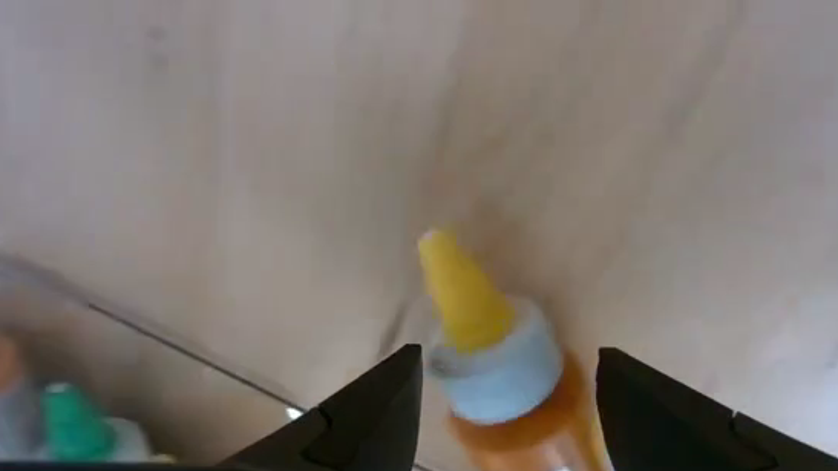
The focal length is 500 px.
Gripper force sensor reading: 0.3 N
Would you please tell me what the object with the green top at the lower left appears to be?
It appears to be a small bottle with a green cap, only partly in view.
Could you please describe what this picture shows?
A slightly blurry view from above shows a bottle with a yellow tapered tip, a white collar and an orange body between two black gripper fingers, over a pale surface with a few other objects at the lower left.
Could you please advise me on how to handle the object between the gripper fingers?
Please grip it gently around the sides, as squeezing too hard might push out anything inside.
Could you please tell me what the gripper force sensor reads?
It reads 0.3 N.
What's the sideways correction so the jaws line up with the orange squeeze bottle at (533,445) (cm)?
0.6 centimetres right
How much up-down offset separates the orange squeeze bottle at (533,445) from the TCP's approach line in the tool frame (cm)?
1.7 centimetres down
